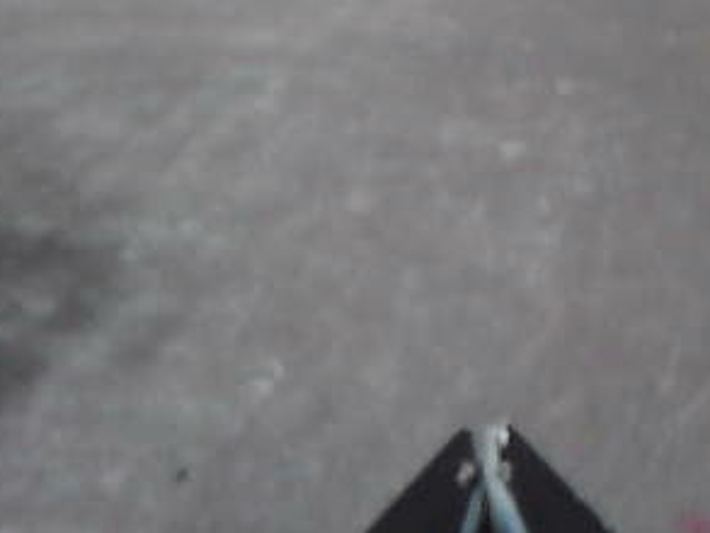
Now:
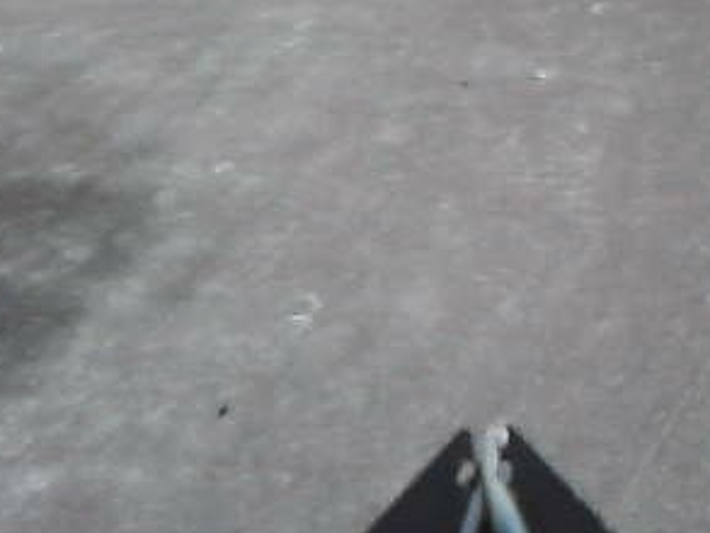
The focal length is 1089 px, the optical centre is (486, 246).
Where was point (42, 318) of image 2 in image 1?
[2, 373]
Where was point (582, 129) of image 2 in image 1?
[544, 207]
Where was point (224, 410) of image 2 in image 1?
[182, 475]
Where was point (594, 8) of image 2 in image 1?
[560, 87]
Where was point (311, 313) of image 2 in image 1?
[273, 379]
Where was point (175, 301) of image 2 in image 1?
[138, 361]
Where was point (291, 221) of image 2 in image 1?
[257, 285]
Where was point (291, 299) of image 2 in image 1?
[254, 364]
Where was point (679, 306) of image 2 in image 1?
[632, 390]
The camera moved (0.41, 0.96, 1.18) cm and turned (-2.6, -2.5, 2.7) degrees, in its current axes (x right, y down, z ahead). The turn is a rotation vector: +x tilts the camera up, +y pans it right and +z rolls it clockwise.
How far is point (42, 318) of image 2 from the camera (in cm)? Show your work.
Match in image 1: (2, 373)
Lens distortion: small
With the camera's turn undone = (2, 373) rotated by (2.6, 2.5, -2.7) degrees = (65, 342)
Disparity in y = 342 − 318 = 24 px
Pixels from centre = 342 − 246 = 96 px
Depth = (focal length × move down − pixels from centre × move ahead) / disparity = (1089 × 0.96 − 96 × 1.18) / 24 = (1045.44 − 113.28) / 24 = 932.16 / 24 = 38.8 cm
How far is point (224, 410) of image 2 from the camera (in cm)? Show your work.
Match in image 1: (182, 475)
Lens distortion: small
With the camera's turn undone = (182, 475) rotated by (2.6, 2.5, -2.7) degrees = (245, 434)
Disparity in y = 434 − 410 = 24 px
Pixels from centre = 434 − 246 = 188 px
Depth = (focal length × move down − pixels from centre × move ahead) / disparity = (1089 × 0.96 − 188 × 1.18) / 24 = (1045.44 − 221.84) / 24 = 823.6 / 24 = 34.3 cm
